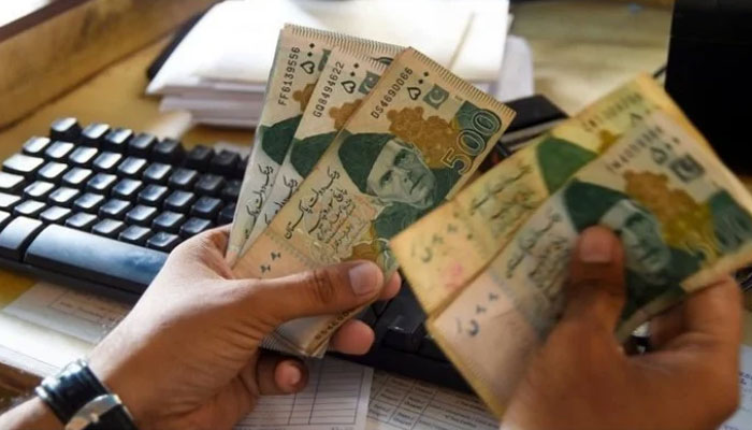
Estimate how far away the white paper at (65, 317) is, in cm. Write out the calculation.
Edge pixels: (0, 311), (129, 306)
True size ≈ 10.4 cm
Apparent size = √((129 - 0)² + (311 - 306)²) = 129 px
Focal length ≈ 820 px
Distance from the camera = focal length × true size / apparent size = 820 × 10.4 / 129 = 66.1 cm
